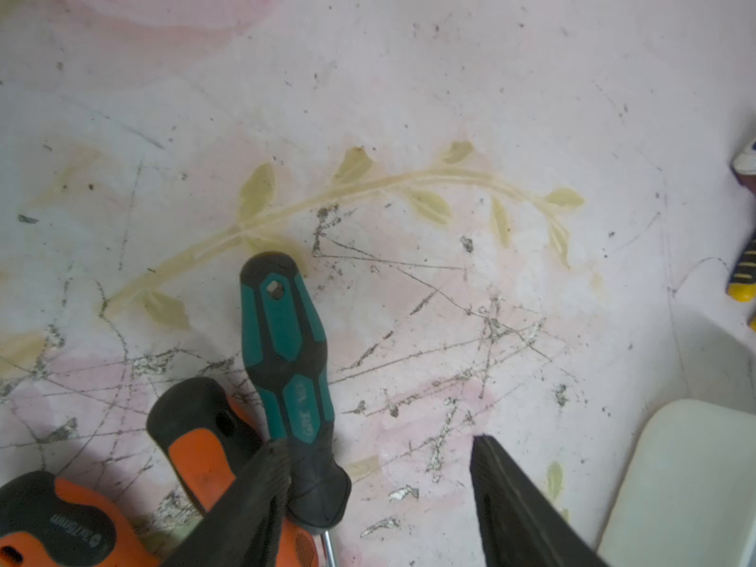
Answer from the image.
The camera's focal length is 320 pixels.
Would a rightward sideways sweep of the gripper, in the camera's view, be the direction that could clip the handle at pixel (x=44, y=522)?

No.

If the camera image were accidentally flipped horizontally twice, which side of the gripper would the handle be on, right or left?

Left.

